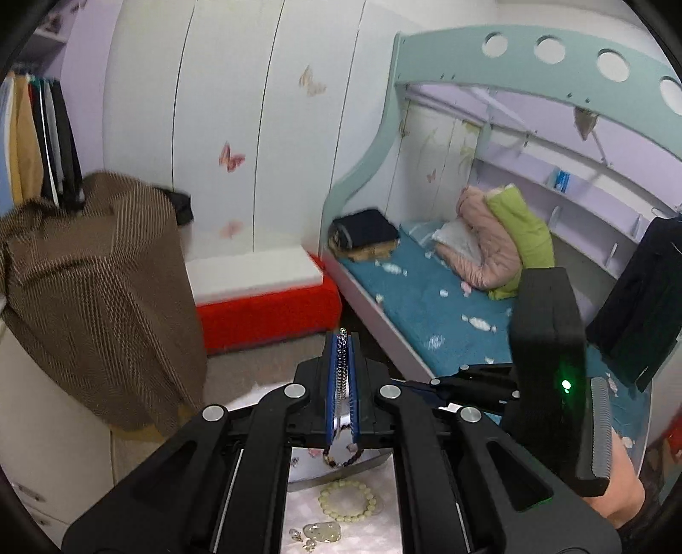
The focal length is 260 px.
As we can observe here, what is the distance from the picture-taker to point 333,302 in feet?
4.256

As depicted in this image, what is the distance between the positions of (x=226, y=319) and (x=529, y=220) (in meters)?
1.572

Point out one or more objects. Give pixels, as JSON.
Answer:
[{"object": "pale jade pendant", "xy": [322, 532]}]

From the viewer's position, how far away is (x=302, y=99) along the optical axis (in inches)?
39.57

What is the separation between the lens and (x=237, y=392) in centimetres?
103.6

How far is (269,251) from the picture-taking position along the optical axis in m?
1.354

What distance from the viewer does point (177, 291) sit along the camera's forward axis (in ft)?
2.370

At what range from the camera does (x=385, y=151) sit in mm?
1325

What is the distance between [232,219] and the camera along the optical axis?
3.902 ft

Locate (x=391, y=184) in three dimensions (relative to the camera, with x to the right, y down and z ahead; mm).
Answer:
(300, -537, 1484)

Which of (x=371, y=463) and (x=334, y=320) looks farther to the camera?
(x=334, y=320)

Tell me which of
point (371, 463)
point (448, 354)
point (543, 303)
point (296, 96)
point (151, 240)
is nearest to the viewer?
point (543, 303)

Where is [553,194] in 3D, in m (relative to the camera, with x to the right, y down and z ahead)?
(1.295, -0.485, 1.159)

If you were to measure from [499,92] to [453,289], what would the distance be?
1.535m

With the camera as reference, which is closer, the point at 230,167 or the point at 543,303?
the point at 543,303

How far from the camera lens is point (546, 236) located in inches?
42.96

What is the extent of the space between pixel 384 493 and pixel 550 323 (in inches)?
13.09

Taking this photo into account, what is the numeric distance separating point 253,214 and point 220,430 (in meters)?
1.282
